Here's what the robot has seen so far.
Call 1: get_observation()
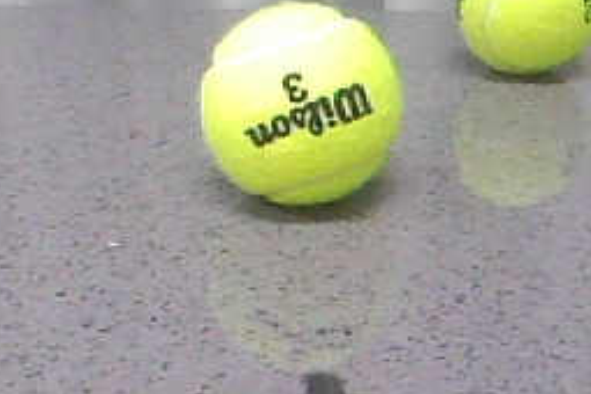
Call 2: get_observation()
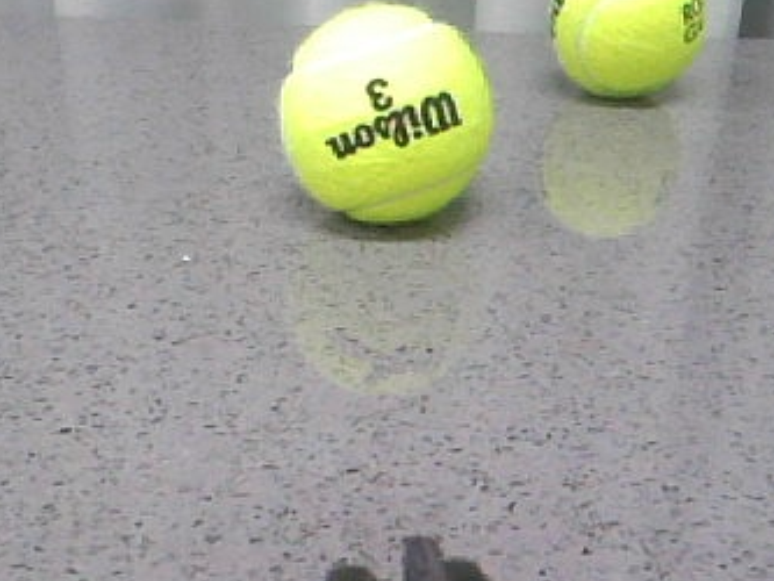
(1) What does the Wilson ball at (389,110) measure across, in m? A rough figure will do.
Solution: 0.06
